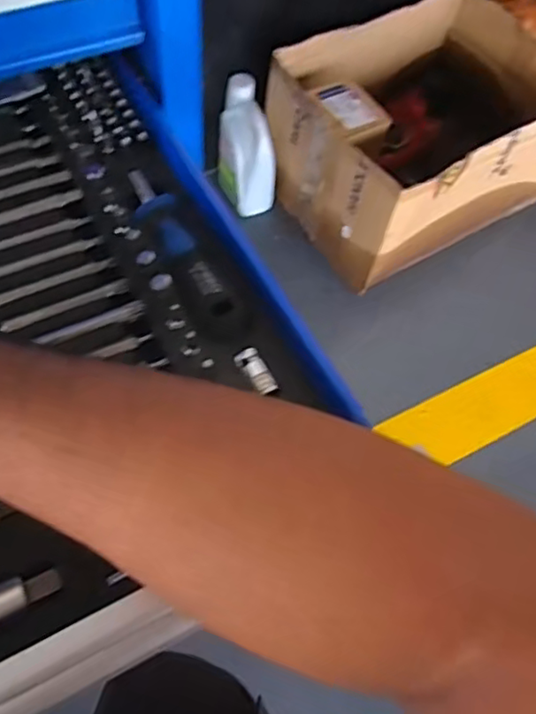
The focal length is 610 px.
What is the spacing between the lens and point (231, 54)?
1.05 m

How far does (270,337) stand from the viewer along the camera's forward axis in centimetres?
33.6

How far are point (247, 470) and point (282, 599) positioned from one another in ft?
0.13

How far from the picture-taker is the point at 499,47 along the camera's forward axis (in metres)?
1.14

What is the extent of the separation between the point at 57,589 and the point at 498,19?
1.23 meters

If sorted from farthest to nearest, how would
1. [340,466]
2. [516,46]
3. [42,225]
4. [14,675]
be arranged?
[516,46] → [42,225] → [14,675] → [340,466]

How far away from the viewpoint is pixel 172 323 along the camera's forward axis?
345 millimetres

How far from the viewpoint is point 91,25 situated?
0.39 m

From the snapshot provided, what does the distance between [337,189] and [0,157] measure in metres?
0.70

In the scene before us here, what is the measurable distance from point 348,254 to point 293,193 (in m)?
0.17

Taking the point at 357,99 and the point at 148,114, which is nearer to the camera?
the point at 148,114

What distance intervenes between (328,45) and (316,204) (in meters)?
0.29

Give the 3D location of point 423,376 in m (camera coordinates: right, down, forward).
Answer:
(0.252, 0.033, 0.999)

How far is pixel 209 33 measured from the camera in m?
0.99

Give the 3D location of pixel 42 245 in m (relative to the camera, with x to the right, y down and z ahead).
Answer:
(-0.137, -0.067, 0.370)

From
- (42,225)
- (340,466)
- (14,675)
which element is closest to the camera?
(340,466)

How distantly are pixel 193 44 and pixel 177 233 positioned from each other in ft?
0.44

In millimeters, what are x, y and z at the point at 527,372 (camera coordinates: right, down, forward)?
(428, 26, 1017)

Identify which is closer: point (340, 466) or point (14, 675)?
point (340, 466)

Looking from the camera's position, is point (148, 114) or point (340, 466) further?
point (148, 114)

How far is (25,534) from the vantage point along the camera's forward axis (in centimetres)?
28.0

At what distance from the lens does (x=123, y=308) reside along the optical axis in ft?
1.15

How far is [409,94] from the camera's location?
1.27 m
